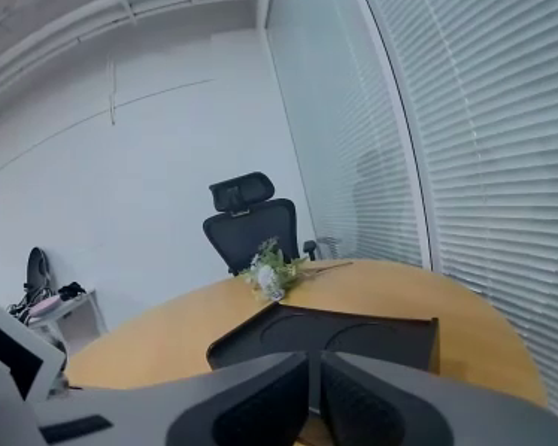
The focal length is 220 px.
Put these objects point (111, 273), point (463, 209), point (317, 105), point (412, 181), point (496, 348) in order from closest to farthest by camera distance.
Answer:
1. point (496, 348)
2. point (463, 209)
3. point (412, 181)
4. point (317, 105)
5. point (111, 273)

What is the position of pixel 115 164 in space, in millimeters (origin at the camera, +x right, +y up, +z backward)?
(-1343, 485, -1685)

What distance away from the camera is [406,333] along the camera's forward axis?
7.44 inches

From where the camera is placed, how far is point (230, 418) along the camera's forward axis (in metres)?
0.056

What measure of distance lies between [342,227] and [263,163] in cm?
86.3

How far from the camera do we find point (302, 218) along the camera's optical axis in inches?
67.54

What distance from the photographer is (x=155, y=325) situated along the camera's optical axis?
571 mm

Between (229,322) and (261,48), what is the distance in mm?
2161

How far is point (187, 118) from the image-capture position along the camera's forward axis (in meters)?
1.723

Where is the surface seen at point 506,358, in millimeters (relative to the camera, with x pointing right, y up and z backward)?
(258, -156, -153)

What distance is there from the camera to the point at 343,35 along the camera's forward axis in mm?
677

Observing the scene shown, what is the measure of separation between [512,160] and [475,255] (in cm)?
23.2

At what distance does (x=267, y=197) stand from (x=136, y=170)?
1.215m

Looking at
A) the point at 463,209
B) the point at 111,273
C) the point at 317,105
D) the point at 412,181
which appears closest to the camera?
the point at 463,209

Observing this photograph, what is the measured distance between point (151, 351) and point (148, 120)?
187.5 centimetres

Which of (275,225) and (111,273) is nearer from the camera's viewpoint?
(275,225)

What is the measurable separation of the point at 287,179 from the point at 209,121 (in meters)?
0.776

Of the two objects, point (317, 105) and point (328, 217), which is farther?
point (328, 217)

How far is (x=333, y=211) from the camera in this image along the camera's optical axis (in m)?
1.237

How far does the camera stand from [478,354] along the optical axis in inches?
7.17

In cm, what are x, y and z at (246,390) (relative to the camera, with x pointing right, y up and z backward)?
(-1.3, -5.8, -6.7)

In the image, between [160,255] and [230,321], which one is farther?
[160,255]

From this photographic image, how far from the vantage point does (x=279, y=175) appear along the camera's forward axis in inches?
67.73
